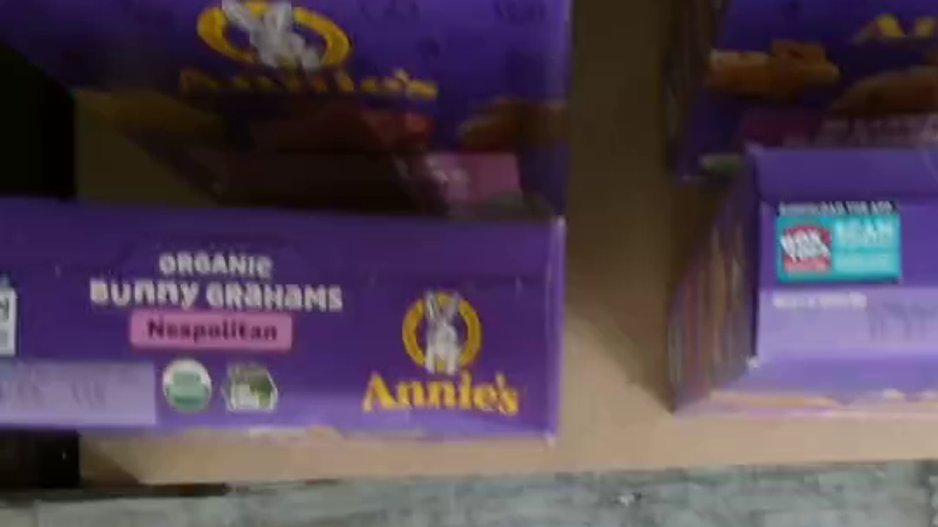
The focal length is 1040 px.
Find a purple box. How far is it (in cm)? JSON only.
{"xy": [148, 319], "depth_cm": 20.9}
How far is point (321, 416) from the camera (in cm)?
21.0
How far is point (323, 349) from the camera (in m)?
0.209
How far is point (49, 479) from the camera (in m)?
0.387
